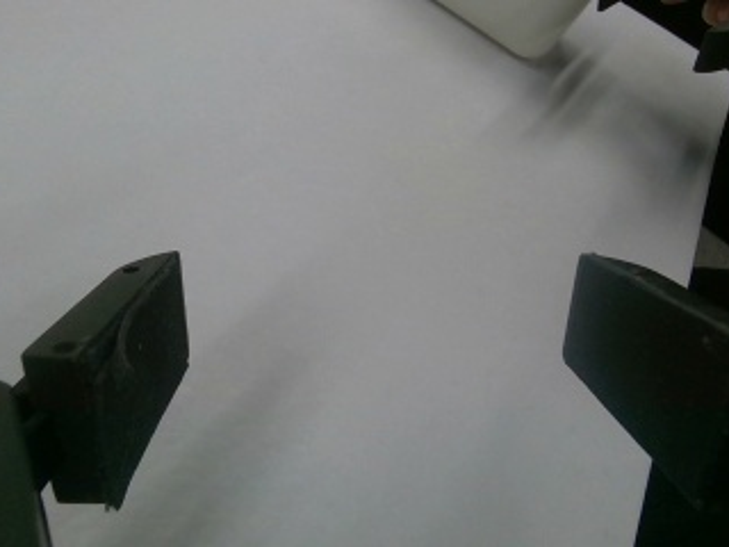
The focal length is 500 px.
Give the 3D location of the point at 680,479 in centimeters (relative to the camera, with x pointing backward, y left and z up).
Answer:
(-7.7, -4.7, -3.1)

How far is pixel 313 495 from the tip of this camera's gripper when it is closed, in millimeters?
78

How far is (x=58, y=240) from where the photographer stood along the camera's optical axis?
0.162 metres

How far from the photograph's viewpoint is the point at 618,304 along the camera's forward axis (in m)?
0.092

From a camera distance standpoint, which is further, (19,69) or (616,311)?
(19,69)

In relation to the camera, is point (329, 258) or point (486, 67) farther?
point (486, 67)

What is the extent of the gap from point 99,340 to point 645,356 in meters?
0.085

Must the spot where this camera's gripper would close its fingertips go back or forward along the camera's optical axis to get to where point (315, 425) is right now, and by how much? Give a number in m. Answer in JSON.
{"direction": "forward", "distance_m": 0.050}

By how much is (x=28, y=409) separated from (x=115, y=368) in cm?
1.2

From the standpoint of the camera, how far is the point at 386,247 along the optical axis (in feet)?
0.711

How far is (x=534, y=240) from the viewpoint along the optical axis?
0.256 m

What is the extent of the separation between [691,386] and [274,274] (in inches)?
5.50

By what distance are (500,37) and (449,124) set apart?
4.45 inches

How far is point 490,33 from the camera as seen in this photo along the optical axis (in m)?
0.353

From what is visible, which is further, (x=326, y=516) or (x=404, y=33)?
(x=404, y=33)

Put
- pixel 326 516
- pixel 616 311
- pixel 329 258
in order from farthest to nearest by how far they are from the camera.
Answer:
1. pixel 329 258
2. pixel 326 516
3. pixel 616 311

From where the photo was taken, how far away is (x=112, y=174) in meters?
0.185

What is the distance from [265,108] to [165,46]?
0.059 meters

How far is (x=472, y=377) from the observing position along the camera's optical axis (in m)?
0.196

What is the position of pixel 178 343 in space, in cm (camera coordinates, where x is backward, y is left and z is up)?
(-9.4, 3.6, -1.4)

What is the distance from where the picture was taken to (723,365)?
0.071 metres

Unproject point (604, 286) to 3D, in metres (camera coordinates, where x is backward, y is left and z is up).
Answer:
(-0.095, -0.044, -0.002)

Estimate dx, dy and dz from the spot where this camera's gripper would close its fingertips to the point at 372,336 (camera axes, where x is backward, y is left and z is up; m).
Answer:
(-0.077, -0.002, -0.022)

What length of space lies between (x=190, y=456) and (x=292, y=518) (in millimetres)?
35

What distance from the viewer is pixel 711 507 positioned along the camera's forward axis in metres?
0.074

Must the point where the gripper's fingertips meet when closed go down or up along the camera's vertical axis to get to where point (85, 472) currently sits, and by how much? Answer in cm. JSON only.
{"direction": "down", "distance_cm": 2.6}

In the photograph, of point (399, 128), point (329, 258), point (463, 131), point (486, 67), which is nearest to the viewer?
point (329, 258)
